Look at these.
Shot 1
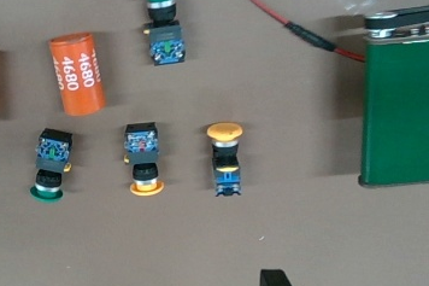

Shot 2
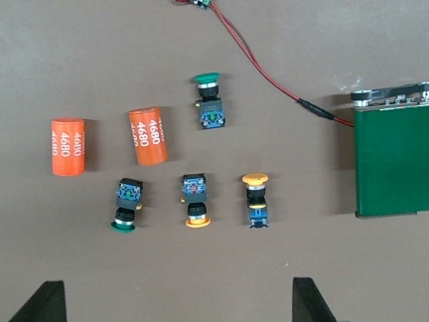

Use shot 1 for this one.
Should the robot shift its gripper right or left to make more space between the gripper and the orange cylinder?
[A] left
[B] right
[B]
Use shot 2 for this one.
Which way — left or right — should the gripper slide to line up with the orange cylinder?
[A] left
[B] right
[A]
